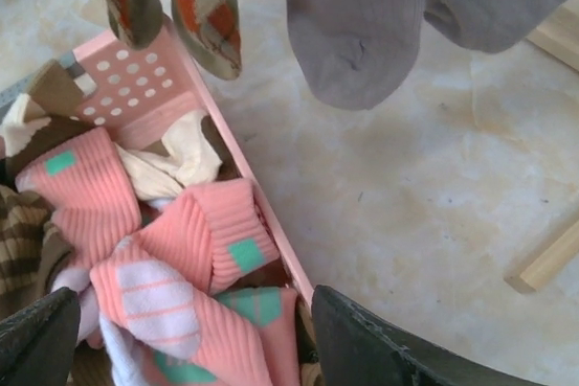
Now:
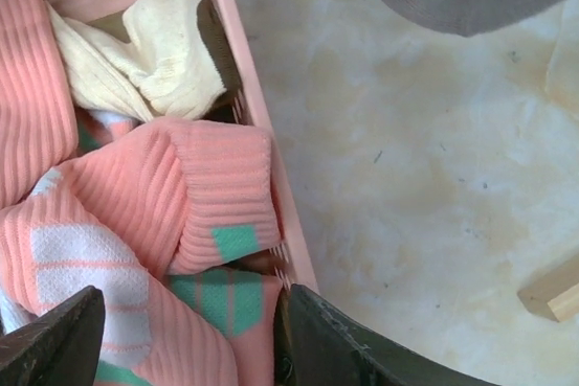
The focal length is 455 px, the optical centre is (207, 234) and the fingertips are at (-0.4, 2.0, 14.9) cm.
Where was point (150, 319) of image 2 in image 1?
[197, 313]
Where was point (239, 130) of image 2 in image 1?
[232, 181]
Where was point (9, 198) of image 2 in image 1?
[101, 256]
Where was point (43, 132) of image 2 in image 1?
[118, 217]
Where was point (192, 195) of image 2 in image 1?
[211, 227]
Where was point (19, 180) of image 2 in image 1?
[106, 246]
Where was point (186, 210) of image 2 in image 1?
[211, 240]
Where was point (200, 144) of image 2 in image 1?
[210, 195]
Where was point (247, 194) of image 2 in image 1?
[242, 216]
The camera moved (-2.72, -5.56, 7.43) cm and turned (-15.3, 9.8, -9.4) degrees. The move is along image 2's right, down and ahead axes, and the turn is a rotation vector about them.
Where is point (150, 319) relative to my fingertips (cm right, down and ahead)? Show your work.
Match in image 1: (197, 313)
Lens distortion: small
Corrected for the turn = (197, 313) rotated by (15.3, -9.8, 9.4) degrees = (115, 182)
Shift in y = 182 - 319 = -137 px
Pixels from centre = 182 - 234 = -52 px
Depth = (focal length × move down - pixels from centre × move ahead) / shift = (455 × (-5.56) - (-52) × 7.43) / (-137) = (-2529.8 - (-386.36)) / (-137) = -2143.44 / (-137) = 15.6 cm
Right of the camera = (x - centre x) × depth / focal length = (150 - 207) × 15.6 / 455 = -2.0 cm
Down from the camera = (y - centre y) × depth / focal length = (319 - 234) × 15.6 / 455 = 2.9 cm
From the fingertips = (right, down, depth) - fingertips = (-2.0, 2.9, 15.6) - (-0.4, 2.0, 14.9) = (-1.6, 0.9, 0.7) cm
Between the fingers? maybe
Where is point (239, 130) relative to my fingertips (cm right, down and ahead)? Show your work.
Match in image 1: (232, 181)
Lens distortion: small
Corrected for the turn = (232, 181) rotated by (15.3, -9.8, 9.4) degrees = (172, 49)
Shift in y = 49 - 130 = -81 px
Pixels from centre = 49 - 234 = -185 px
Depth = (focal length × move down - pixels from centre × move ahead) / shift = (455 × (-5.56) - (-185) × 7.43) / (-81) = (-2529.8 - (-1374.55)) / (-81) = -1155.25 / (-81) = 14.3 cm
Right of the camera = (x - centre x) × depth / focal length = (239 - 207) × 14.3 / 455 = 1.0 cm
Down from the camera = (y - centre y) × depth / focal length = (130 - 234) × 14.3 / 455 = -3.3 cm
From the fingertips = (right, down, depth) - fingertips = (1.0, -3.3, 14.3) - (-0.4, 2.0, 14.9) = (1.4, -5.3, -0.6) cm
Between the fingers? no
